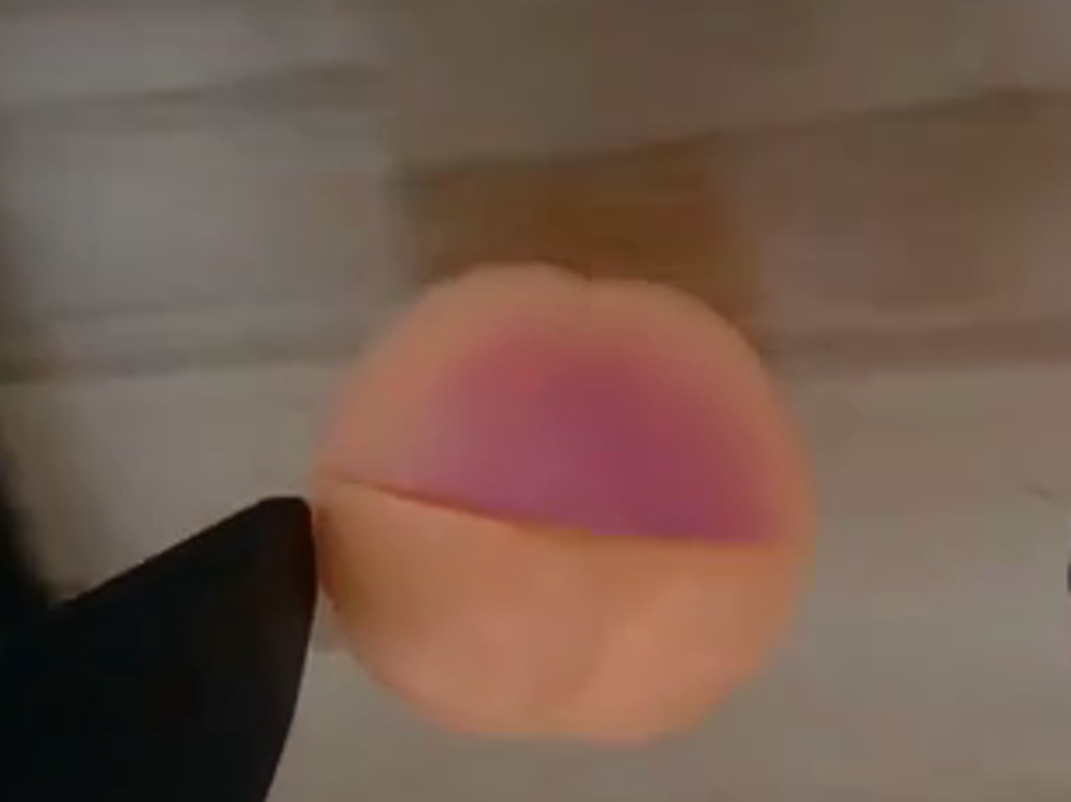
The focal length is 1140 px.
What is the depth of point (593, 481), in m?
0.109
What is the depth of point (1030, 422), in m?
0.144
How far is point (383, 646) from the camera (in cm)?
11.3
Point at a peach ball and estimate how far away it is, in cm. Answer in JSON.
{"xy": [558, 481], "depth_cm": 10.8}
